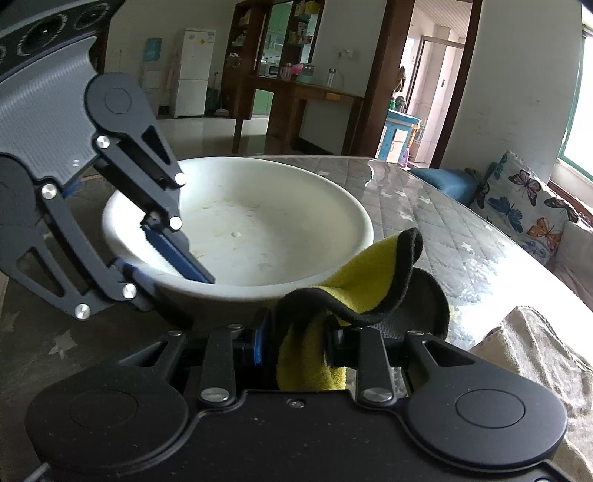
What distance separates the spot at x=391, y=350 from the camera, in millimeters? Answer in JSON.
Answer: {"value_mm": 90}
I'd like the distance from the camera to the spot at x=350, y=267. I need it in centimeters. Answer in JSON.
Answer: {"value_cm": 13.9}
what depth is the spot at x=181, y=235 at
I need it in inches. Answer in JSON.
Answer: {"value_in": 6.0}
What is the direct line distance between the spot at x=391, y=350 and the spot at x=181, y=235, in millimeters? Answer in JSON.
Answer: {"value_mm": 126}
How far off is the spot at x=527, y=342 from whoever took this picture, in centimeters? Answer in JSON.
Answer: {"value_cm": 19.4}
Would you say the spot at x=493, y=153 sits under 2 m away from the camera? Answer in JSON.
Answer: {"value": true}
